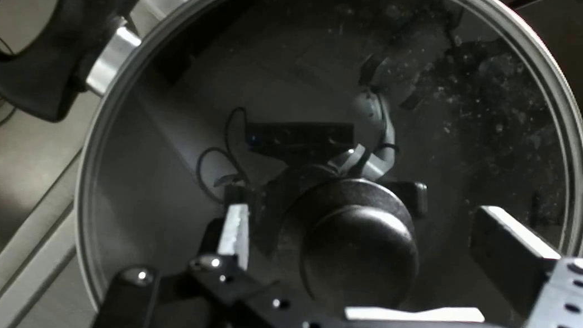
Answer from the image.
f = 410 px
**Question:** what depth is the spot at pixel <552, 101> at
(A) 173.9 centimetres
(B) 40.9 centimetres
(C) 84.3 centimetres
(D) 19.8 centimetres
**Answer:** D

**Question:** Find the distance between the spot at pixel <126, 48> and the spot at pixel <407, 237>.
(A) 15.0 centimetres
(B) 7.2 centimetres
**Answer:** A

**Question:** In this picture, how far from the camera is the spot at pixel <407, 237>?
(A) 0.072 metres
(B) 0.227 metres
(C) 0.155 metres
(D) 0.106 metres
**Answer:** C

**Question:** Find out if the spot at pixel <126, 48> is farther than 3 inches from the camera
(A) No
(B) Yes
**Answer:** B

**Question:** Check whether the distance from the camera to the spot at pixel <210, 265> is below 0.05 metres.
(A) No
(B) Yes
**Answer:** A

